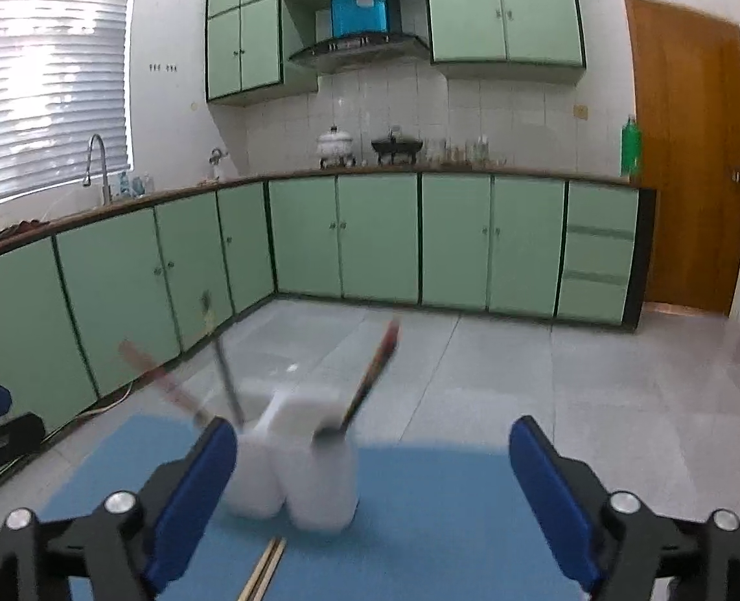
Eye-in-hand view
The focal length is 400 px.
please estimate depth for the surface at 420,230
Tell me briefly.
Somewhere near 2.00 m.
please estimate depth for the surface at 501,120
Tell me briefly.
Somewhere near 2.09 m.
please estimate depth for the surface at 344,574
Tell me briefly.
Somewhere near 0.29 m.
please estimate depth for the surface at 122,333
Tell me briefly.
Somewhere near 1.40 m.
please estimate depth for the surface at 253,96
Tell me briefly.
Somewhere near 2.32 m.
please estimate depth for the surface at 94,171
Tell me briefly.
Somewhere near 1.61 m.
please estimate depth for the surface at 625,97
Tell me briefly.
Roughly 1.73 m from the viewpoint.
The surface at 420,230 from the surface at 94,171, distance? Tell me briefly.
~1.75 m
